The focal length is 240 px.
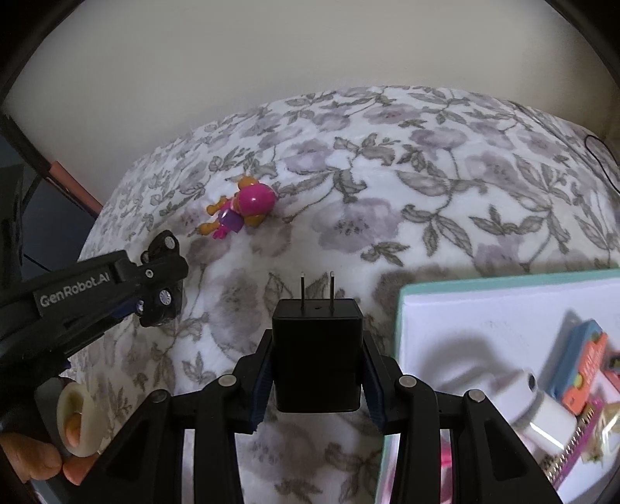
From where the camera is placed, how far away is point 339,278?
18.4 centimetres

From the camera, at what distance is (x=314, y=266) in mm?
195

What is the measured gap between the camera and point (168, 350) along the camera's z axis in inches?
8.12

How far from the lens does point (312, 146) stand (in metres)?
0.264

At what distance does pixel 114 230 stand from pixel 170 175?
0.619ft

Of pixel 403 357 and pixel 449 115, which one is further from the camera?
pixel 449 115

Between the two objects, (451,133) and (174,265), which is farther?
(451,133)

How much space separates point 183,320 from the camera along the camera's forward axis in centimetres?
21.5

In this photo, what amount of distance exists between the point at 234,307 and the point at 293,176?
0.148 metres

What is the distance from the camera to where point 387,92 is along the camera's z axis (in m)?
0.279

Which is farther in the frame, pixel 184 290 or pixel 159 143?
pixel 159 143

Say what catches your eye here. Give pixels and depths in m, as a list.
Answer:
- teal-rimmed box (504, 310): 0.129 m
- black plug adapter (317, 353): 0.096 m

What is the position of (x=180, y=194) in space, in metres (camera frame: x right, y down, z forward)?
(-0.215, -0.126, 0.324)

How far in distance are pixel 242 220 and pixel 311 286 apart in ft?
0.355

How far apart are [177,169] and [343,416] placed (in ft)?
1.570

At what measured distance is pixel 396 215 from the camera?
19.0 cm

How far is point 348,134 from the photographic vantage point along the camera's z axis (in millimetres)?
254

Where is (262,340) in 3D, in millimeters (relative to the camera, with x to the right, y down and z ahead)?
(-24, 31, 107)
